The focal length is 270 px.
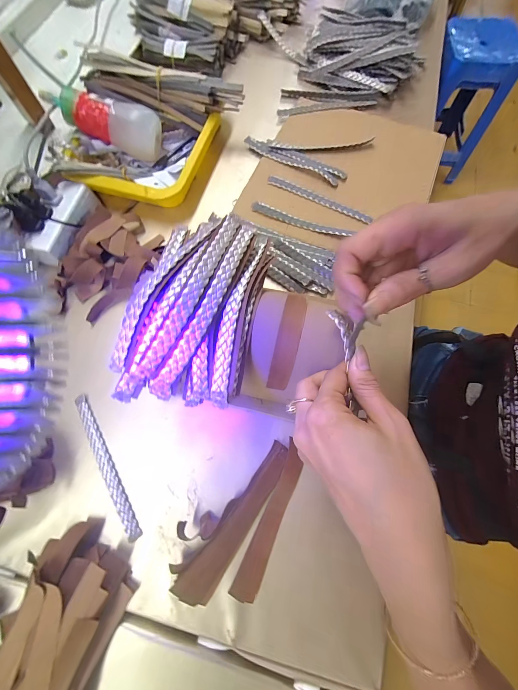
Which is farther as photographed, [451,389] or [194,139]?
[194,139]

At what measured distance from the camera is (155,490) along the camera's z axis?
0.294 metres

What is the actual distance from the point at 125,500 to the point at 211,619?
0.469ft

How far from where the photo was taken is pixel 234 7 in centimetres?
47.9

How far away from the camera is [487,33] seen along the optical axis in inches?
37.08

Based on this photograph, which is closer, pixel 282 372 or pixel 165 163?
pixel 282 372

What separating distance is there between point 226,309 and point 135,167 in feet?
1.196

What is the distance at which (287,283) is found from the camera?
0.361 m

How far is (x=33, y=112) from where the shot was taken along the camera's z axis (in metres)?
0.396

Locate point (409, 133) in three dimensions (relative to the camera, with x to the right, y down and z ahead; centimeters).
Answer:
(24.8, -34.8, 43.9)

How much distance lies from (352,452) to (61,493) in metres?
0.324

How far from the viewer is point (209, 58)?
18.75 inches

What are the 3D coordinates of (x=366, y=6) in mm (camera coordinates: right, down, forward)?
(200, -627, 493)

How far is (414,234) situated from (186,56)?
1.961 feet

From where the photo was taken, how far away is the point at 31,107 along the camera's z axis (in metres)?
0.390

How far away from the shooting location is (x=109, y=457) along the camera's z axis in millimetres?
303

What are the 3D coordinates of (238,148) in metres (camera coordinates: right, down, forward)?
(-0.034, -0.329, 0.446)

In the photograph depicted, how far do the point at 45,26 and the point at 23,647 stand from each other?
92.6 centimetres

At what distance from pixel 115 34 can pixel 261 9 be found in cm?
28.0

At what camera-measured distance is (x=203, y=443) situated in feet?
1.018

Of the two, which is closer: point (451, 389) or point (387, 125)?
point (451, 389)

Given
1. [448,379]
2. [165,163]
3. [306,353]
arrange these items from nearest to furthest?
[306,353] → [448,379] → [165,163]

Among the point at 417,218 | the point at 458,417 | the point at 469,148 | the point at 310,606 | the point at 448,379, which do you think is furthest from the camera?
the point at 469,148
